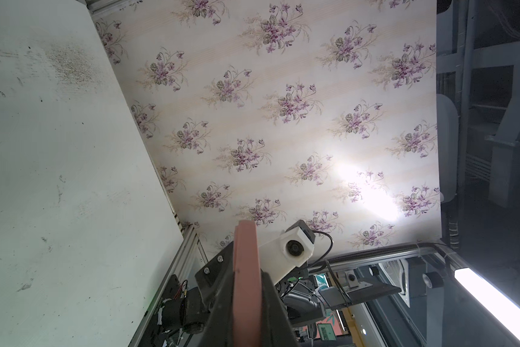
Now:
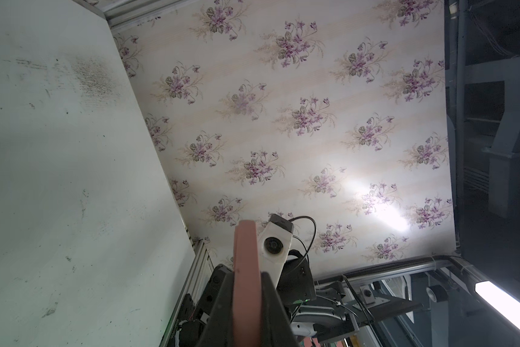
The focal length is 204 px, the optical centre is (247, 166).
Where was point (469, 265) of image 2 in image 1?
[452, 252]
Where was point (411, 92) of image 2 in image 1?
[400, 78]
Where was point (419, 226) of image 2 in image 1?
[405, 214]
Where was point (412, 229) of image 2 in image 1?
[398, 217]
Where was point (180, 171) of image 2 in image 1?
[168, 158]
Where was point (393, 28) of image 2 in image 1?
[382, 10]
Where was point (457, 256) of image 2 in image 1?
[441, 244]
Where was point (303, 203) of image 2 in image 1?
[289, 190]
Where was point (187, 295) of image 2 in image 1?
[173, 275]
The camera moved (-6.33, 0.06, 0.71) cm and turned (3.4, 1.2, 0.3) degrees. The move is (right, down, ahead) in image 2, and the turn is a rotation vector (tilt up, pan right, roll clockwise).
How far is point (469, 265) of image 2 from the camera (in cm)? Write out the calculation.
In image 1: (452, 252)
Lens distortion: small, but non-square pixels can throw off triangulation
Depth by eye ≈ 72.2 cm
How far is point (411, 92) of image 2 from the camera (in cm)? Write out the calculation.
In image 1: (400, 78)
Lens distortion: small, but non-square pixels can throw off triangulation
Depth by eye ≈ 66.2 cm
